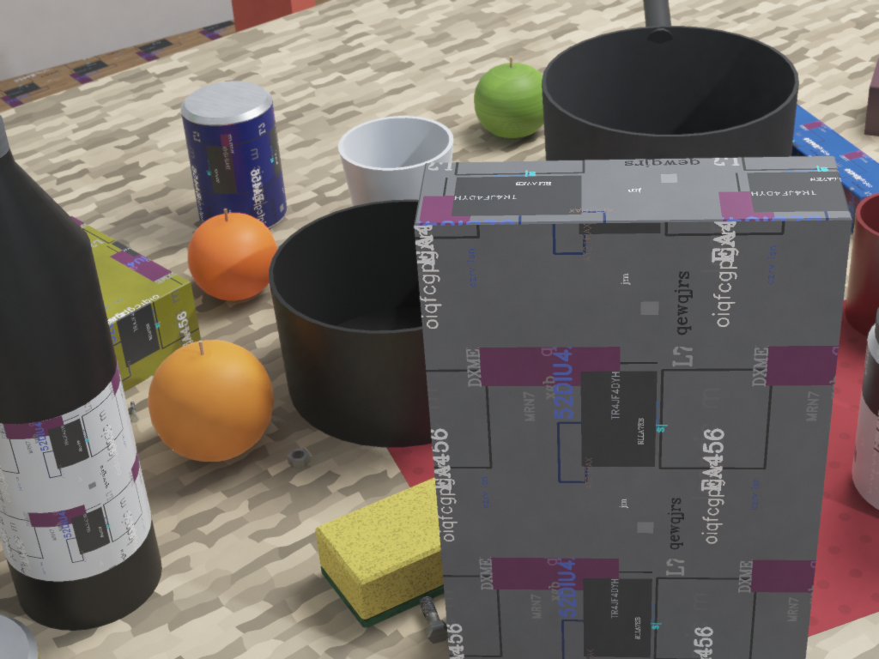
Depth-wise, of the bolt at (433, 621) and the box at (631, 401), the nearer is the box.
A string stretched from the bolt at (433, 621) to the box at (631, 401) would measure 8.7 inches.
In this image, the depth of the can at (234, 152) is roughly 48.1 inches.
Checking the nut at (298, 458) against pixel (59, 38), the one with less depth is the nut at (298, 458).
